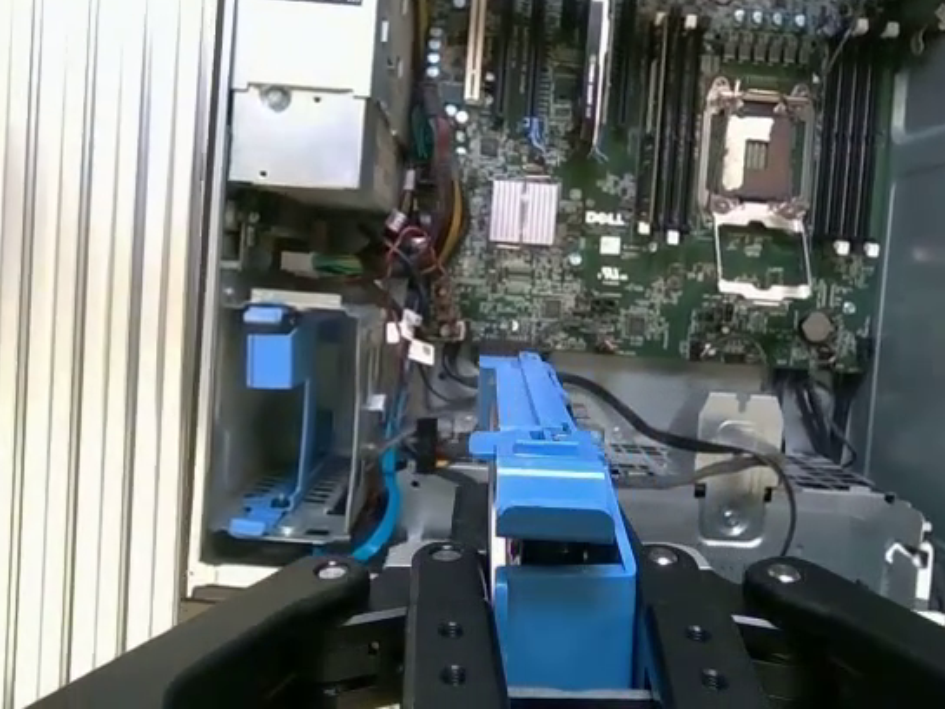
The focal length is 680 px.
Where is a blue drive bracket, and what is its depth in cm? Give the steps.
Position in the image: (567, 622)
Opposite edges: (494, 531), (620, 512)
Size in pixels = √((620 − 494)² + (531 − 512)²) = 127 px
Actual size ≈ 2.0 cm
Depth = focal length × actual size / size in pixels = 680 × 2.0 / 127 = 10.7 cm
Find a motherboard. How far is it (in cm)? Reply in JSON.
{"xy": [666, 105], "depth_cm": 46.0}
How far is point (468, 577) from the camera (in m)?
0.097
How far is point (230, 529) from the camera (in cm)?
33.3
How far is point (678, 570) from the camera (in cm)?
10.2
